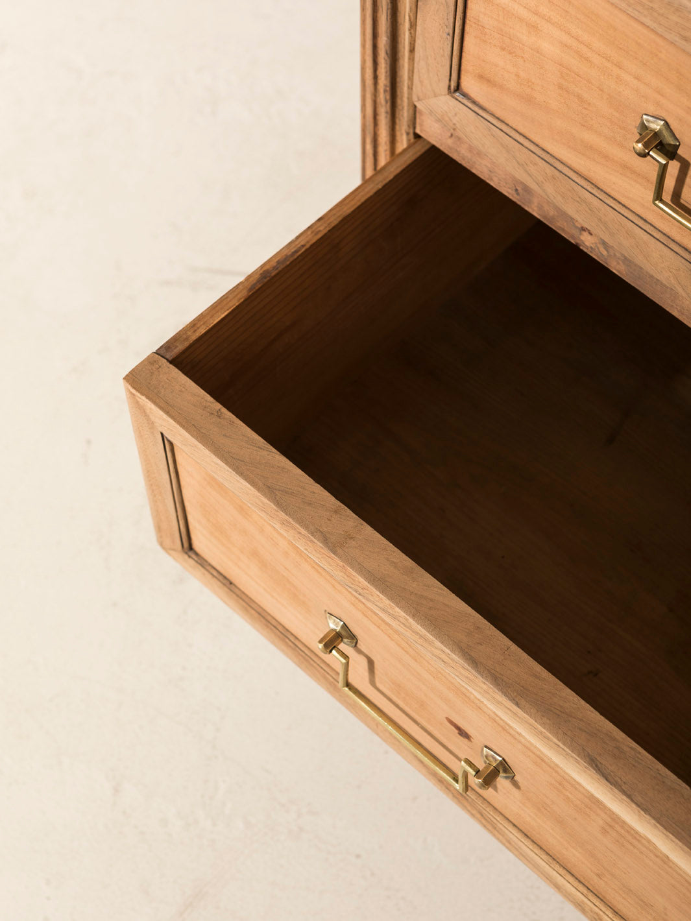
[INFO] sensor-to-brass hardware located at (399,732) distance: 94.9cm
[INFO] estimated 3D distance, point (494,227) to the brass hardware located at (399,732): 29.4cm
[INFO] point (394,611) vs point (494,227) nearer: point (394,611)
